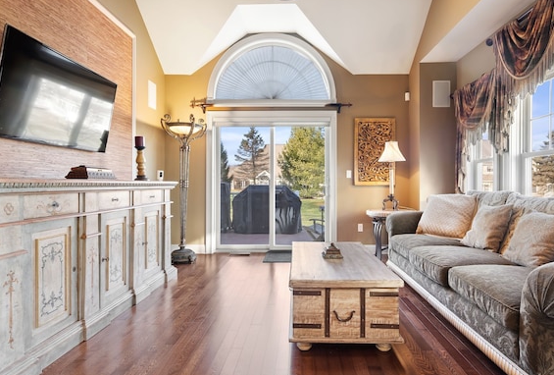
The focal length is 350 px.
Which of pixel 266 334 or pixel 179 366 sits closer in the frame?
pixel 179 366

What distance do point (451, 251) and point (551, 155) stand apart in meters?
1.34

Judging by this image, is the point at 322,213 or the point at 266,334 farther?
the point at 322,213

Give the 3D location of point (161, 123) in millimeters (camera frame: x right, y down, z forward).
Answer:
(-1579, -878, 4758)

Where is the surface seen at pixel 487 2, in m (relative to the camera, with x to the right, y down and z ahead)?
(1.85, -1.62, 3.02)

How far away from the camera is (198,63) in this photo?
493 centimetres

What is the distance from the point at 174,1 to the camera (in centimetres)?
421

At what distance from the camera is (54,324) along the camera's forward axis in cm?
205

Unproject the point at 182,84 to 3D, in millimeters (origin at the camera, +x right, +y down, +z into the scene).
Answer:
(-1370, -1494, 5068)

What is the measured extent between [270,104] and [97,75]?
2.48 metres

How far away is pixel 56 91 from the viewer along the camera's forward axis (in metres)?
2.60

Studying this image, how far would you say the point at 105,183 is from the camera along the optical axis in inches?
99.2

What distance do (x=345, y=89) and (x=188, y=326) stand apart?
152 inches

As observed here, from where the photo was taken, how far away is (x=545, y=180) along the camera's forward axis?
308 centimetres

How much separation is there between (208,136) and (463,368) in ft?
13.6

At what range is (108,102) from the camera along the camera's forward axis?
3302mm

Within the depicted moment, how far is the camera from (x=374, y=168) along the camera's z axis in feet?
16.4

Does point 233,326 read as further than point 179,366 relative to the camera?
Yes

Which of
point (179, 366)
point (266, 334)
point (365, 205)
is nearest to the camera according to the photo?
point (179, 366)

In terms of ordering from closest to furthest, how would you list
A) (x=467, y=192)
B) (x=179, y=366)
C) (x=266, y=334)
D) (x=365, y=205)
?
(x=179, y=366), (x=266, y=334), (x=467, y=192), (x=365, y=205)

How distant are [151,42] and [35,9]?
83.4 inches

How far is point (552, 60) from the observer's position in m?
2.58

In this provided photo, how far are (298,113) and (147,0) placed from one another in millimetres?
2371
